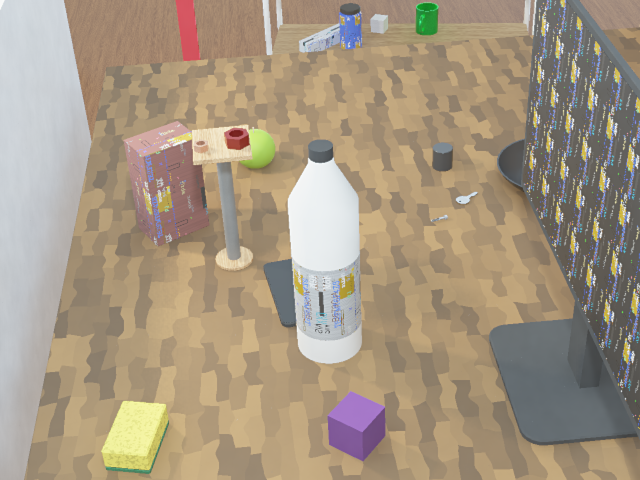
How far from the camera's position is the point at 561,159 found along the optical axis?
126.0 cm

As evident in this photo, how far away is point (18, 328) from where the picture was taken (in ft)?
4.946

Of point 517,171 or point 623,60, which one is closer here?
point 623,60

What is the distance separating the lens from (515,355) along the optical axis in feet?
4.450

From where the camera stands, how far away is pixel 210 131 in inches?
58.25

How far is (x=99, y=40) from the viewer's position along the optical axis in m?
3.913

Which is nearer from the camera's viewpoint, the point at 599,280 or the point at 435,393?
the point at 599,280

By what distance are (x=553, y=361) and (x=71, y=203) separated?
40.93 inches

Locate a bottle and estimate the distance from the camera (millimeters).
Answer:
(325, 259), 1274 millimeters

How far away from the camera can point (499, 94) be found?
6.493 feet

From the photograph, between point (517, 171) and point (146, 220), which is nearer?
point (146, 220)

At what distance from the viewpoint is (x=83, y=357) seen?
55.30 inches

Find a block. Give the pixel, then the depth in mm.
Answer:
(356, 425), 1210 mm

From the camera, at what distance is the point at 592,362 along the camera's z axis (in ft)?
4.189

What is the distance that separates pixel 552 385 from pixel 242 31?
285.9 centimetres

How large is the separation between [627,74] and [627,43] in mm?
1204

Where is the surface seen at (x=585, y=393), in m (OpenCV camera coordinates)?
(0.335, 0.194, 1.293)

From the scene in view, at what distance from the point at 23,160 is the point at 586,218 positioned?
0.900 metres

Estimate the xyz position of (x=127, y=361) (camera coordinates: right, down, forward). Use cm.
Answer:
(-26.2, 16.5, 139.4)
